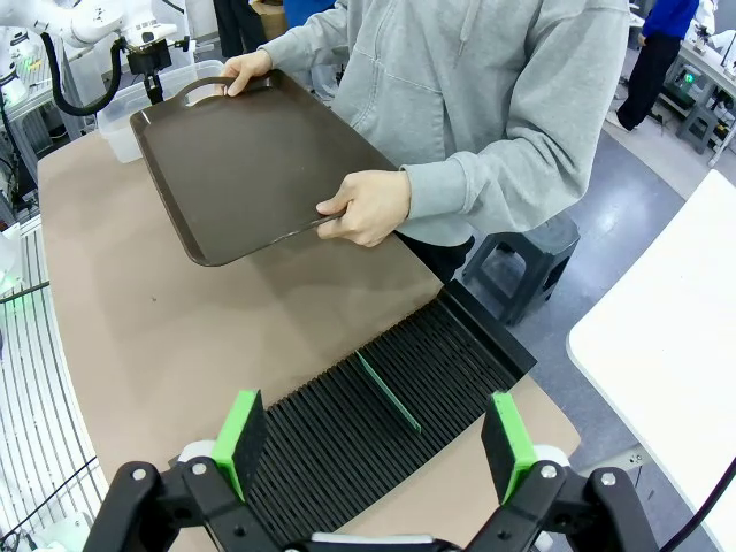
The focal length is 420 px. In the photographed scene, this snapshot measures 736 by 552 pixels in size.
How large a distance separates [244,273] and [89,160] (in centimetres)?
55.5

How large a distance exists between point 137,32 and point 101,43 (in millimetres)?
2615

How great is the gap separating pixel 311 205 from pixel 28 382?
693mm

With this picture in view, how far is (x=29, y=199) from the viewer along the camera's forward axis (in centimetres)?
154.4

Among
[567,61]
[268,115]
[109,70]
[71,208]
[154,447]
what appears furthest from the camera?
[109,70]

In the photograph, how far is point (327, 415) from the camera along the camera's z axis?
0.510 m

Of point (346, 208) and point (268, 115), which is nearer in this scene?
point (346, 208)

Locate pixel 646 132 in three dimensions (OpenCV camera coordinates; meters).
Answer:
(2.428, -1.327, 2.820)

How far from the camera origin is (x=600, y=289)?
1766mm

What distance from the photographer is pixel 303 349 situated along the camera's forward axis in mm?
579

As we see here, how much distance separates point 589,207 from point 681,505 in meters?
1.657

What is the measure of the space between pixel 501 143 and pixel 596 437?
1.338m

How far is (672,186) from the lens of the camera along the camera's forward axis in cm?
239.3

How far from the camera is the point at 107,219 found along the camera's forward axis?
2.273 ft

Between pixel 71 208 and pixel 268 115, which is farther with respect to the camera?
pixel 71 208

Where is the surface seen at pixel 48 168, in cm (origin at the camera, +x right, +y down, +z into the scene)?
(-78.5, -28.9, 77.0)

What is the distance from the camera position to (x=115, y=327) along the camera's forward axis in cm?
57.0

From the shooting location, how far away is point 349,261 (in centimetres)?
67.2

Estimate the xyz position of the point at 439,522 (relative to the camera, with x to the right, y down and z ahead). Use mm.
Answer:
(90, 292, 445)

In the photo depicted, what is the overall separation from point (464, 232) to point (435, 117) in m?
0.245

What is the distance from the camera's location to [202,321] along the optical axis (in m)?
0.591

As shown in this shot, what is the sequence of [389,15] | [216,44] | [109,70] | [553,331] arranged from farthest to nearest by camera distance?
[216,44] > [109,70] > [553,331] > [389,15]

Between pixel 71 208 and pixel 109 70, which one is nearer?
pixel 71 208
